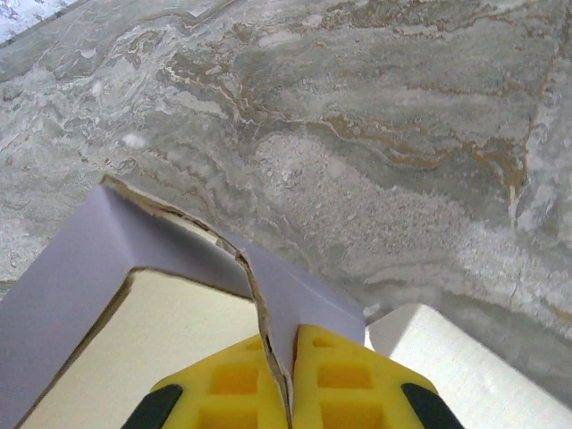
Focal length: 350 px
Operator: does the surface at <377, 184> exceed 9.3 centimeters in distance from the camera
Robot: yes
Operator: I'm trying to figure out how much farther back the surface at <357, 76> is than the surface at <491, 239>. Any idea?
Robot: about 6.6 centimeters
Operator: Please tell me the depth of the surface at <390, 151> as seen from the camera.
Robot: about 21.3 centimeters
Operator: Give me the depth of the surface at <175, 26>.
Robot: about 35.4 centimeters
